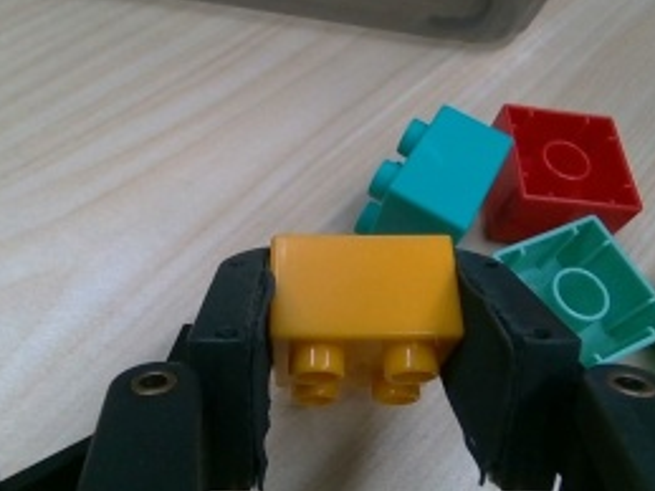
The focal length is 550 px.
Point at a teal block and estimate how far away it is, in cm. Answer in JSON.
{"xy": [570, 261], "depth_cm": 13.9}
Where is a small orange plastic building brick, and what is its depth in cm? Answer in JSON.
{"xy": [365, 307], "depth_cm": 8.9}
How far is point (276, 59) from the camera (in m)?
0.18
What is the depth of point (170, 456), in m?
0.06
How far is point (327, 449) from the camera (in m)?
0.12
